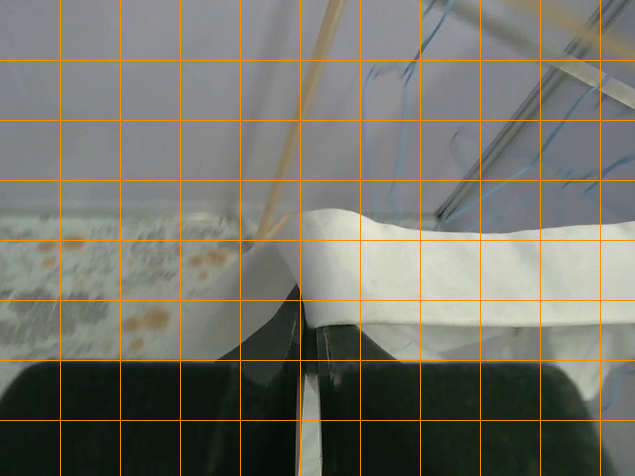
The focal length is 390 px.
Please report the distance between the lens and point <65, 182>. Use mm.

713 mm.

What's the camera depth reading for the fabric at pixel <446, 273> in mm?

126 mm.

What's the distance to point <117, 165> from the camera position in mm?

712 mm.

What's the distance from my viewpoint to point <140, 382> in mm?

33 mm.

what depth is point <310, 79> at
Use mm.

517 mm.

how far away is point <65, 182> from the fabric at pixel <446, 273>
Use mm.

791 mm.

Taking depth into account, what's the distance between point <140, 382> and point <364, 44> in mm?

717 mm.

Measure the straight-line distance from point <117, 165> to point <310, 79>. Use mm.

418 mm.

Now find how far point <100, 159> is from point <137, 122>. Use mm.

108 mm.

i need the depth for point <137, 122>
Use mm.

654 mm.

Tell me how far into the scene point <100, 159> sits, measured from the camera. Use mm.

692 mm.

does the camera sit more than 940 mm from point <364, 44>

No.

